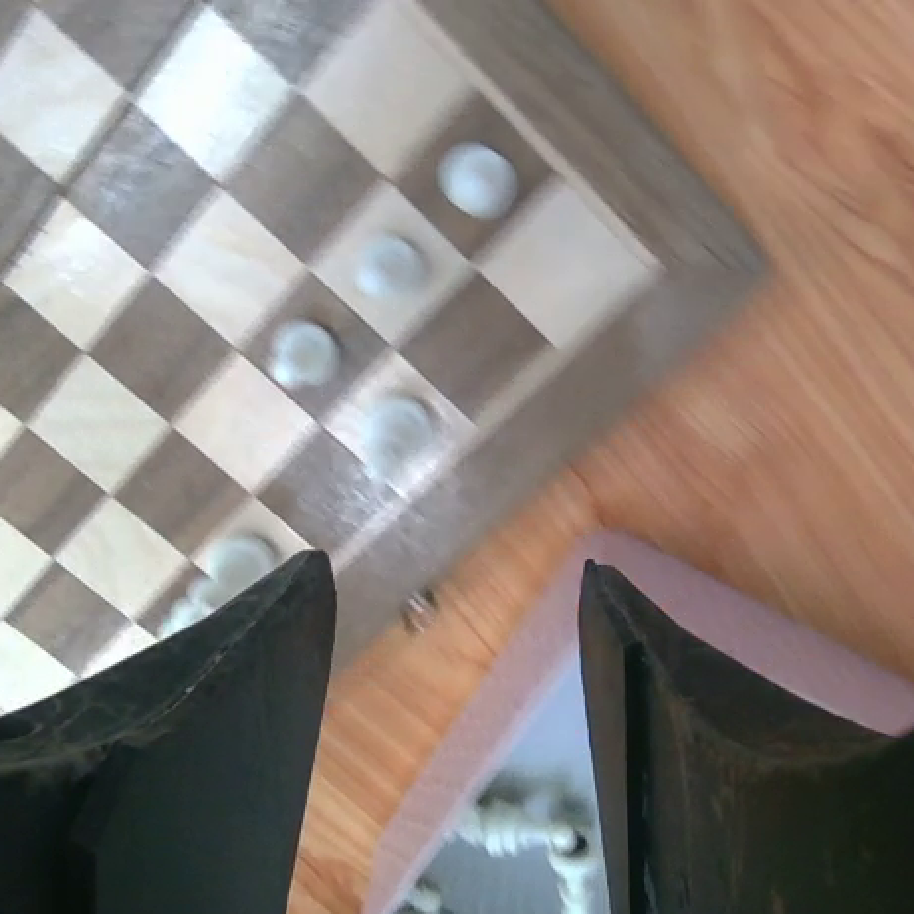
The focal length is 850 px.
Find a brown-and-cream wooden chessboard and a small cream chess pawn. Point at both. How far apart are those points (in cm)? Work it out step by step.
Brown-and-cream wooden chessboard: pixel (48, 193), depth ≈ 21.7 cm
Small cream chess pawn: pixel (474, 173), depth ≈ 20.6 cm
Difference across the image ≈ 11.0 cm
Depth difference = 21.7 − 20.6 = 1.1 cm
Distance = √(difference across the image² + depth difference²) = √(11.0² + 1.1²) = 11.1 cm
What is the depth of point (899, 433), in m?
0.252
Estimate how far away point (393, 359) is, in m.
0.228
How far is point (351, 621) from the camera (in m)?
0.260
